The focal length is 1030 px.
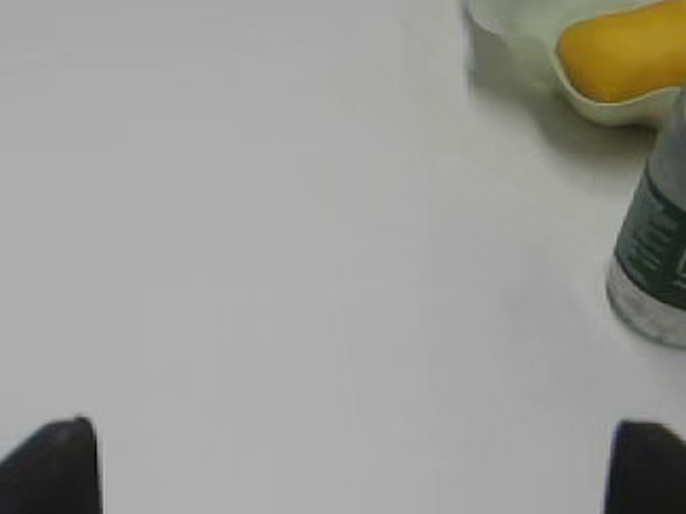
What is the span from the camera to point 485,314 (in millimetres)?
444

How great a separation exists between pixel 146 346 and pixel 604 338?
0.630 feet

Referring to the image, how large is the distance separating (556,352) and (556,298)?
29 mm

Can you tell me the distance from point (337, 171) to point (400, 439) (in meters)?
0.148

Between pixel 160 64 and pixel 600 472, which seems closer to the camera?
pixel 600 472

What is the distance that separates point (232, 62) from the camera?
0.545 meters

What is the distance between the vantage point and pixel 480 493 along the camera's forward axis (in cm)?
38.8

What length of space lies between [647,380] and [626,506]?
0.332 m

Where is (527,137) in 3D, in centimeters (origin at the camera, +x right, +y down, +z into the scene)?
(9.3, -6.0, 52.2)

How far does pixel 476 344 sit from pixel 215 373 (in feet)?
0.357

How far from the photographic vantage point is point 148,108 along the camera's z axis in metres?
0.516

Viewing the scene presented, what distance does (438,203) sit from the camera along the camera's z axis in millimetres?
487

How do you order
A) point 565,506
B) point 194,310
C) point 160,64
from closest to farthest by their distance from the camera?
point 565,506
point 194,310
point 160,64

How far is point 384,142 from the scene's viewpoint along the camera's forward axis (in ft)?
1.680

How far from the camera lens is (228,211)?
0.474 m

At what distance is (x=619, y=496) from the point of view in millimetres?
114

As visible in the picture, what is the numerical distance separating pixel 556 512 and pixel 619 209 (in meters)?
0.167

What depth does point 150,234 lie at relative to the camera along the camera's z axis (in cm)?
46.0

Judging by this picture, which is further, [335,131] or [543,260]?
[335,131]

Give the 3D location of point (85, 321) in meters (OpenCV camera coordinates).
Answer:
(-0.106, 0.026, 0.427)

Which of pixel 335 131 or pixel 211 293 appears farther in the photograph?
pixel 335 131

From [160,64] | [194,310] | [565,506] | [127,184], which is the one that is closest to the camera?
[565,506]

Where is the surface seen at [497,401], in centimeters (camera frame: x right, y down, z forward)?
(6.2, 5.7, 41.6)
